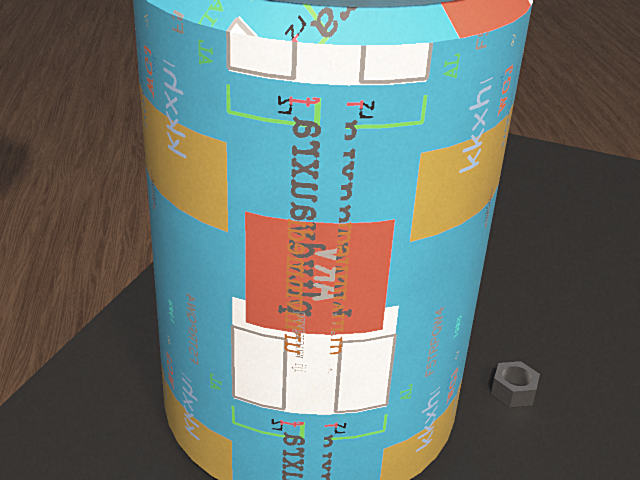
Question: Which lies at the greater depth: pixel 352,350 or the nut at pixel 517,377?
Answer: From the camera's viewpoint, the farther of pixel 352,350 and the nut at pixel 517,377 is the nut at pixel 517,377.

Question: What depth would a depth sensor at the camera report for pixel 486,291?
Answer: Relative to the camera, pixel 486,291 sits at a depth of 0.301 m.

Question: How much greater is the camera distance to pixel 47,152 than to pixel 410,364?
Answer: The distance from the camera to pixel 47,152 exceeds that to pixel 410,364 by 1.205 m.

